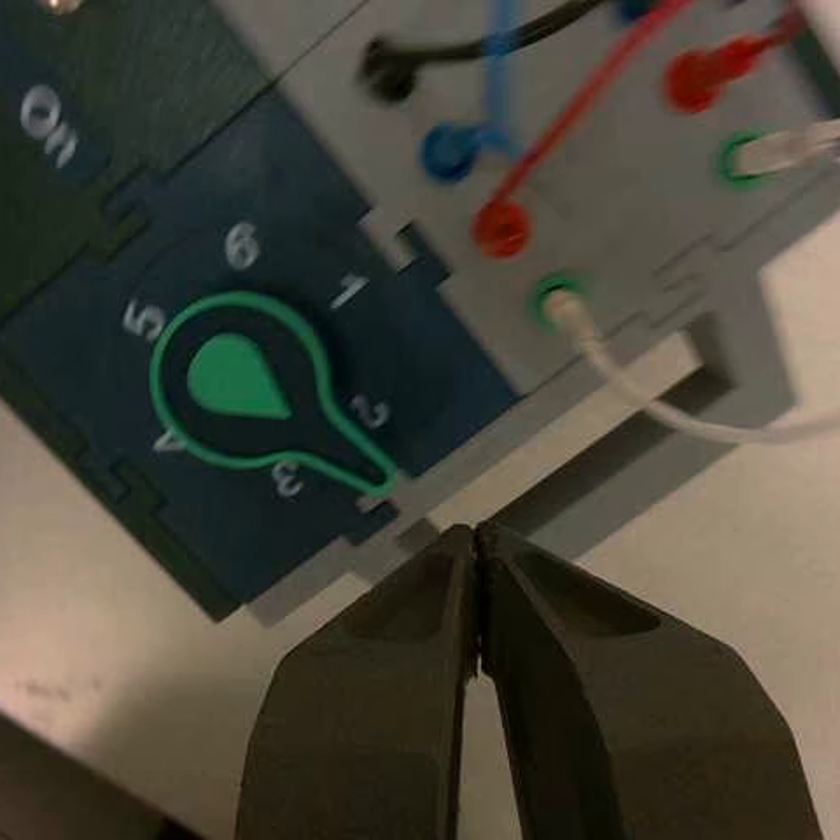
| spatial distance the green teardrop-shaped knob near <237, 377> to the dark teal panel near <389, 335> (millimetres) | 41 |
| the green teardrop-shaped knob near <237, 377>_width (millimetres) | 19 |
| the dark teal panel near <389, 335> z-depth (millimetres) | 192 |
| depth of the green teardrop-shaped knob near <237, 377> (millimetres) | 173 |
